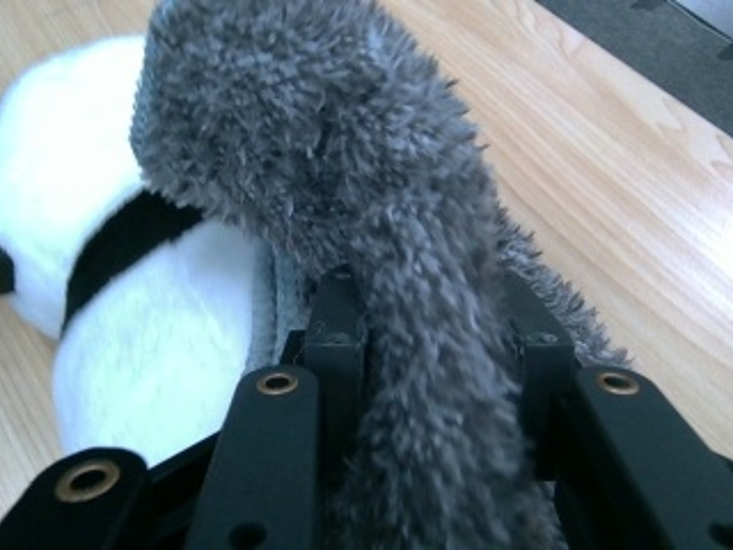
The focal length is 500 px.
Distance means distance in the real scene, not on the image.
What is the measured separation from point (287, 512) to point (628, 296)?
10.09 inches

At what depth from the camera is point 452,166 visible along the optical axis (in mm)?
89

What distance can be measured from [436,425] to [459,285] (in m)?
0.022

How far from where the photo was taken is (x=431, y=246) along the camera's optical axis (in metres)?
0.083

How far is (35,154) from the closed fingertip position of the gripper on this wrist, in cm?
15.1

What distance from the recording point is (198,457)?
0.222 ft

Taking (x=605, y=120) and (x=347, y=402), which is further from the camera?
(x=605, y=120)

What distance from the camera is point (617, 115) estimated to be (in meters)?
0.313

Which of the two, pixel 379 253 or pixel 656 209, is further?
pixel 656 209

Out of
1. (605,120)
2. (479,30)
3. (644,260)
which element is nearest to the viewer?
(644,260)

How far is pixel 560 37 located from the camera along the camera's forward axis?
0.344 metres

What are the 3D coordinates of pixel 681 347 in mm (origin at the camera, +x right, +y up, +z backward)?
(159, -37, -247)

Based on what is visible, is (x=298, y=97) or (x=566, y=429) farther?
(x=298, y=97)

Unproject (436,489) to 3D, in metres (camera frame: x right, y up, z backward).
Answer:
(0.010, -0.030, -0.069)

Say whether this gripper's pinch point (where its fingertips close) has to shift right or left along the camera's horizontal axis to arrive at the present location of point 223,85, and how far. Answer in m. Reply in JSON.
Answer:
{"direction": "left", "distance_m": 0.039}

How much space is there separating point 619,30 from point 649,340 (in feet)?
4.292

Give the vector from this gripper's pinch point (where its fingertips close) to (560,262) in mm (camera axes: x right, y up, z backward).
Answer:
(94, 13, -157)

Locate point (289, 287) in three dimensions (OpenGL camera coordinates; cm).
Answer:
(-1.7, -0.3, -11.4)

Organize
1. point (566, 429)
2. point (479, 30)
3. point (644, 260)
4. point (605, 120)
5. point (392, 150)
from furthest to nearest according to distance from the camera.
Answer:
point (479, 30) > point (605, 120) > point (644, 260) > point (392, 150) > point (566, 429)

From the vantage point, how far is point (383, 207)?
87mm

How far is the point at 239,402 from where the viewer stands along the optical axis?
0.066m

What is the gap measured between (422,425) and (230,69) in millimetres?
74

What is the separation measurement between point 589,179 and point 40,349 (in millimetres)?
315

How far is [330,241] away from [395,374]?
0.032 metres

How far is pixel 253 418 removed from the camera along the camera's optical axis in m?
0.064

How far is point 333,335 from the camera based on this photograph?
0.255 feet

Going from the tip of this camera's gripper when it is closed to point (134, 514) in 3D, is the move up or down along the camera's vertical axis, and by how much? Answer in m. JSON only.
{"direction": "down", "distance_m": 0.019}
